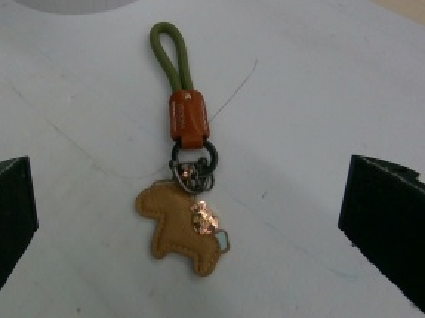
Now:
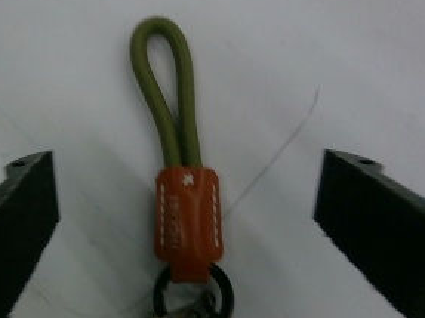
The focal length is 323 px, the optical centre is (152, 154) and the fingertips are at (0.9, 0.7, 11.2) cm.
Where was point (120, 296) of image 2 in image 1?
[150, 166]
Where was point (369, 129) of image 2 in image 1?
[286, 78]
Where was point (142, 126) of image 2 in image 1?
[158, 78]
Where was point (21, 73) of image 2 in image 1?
[81, 53]
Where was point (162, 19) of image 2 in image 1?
[166, 23]
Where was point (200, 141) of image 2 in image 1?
[192, 85]
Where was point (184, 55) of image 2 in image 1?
[180, 40]
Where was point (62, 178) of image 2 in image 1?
[111, 106]
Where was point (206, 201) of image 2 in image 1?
[199, 106]
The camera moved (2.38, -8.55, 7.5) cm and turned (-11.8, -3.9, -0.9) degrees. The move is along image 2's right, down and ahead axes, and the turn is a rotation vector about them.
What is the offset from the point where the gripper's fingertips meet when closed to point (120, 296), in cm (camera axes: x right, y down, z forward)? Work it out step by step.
Match in image 1: (150, 166)
Lens distortion: small
With the camera's turn undone = (150, 166) rotated by (11.8, 3.9, 0.9) degrees = (173, 99)
Disparity in y = 99 - 296 = -197 px
Pixels from centre = 99 - 154 = -55 px
Depth = (focal length * move down - pixels from centre * move ahead) / disparity = (323 * (-8.55) - (-55) * 7.5) / (-197) = (-2761.65 - (-412.5)) / (-197) = -2349.15 / (-197) = 11.9 cm
Right of the camera = (x - centre x) * depth / focal length = (120 - 152) * 11.9 / 323 = -1.2 cm
Down from the camera = (y - centre y) * depth / focal length = (296 - 154) * 11.9 / 323 = 5.2 cm
From the fingertips = (right, down, depth) - fingertips = (-1.2, 5.2, 11.9) - (0.9, 0.7, 11.2) = (-2.1, 4.5, 0.7) cm
Would the fingertips close on that exact spot? no
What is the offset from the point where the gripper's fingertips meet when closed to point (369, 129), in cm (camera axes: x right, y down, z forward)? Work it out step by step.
Match in image 1: (286, 78)
Lens distortion: small
With the camera's turn undone = (286, 78) rotated by (11.8, 3.9, 0.9) degrees = (326, 2)
Disparity in y = 2 - 129 = -127 px
Pixels from centre = 2 - 154 = -152 px
Depth = (focal length * move down - pixels from centre * move ahead) / disparity = (323 * (-8.55) - (-152) * 7.5) / (-127) = (-2761.65 - (-1140)) / (-127) = -1621.65 / (-127) = 12.8 cm
Right of the camera = (x - centre x) * depth / focal length = (369 - 152) * 12.8 / 323 = 8.6 cm
Down from the camera = (y - centre y) * depth / focal length = (129 - 154) * 12.8 / 323 = -1.0 cm
From the fingertips = (right, down, depth) - fingertips = (8.6, -1.0, 12.8) - (0.9, 0.7, 11.2) = (7.7, -1.7, 1.6) cm
Would the fingertips close on that exact spot? no
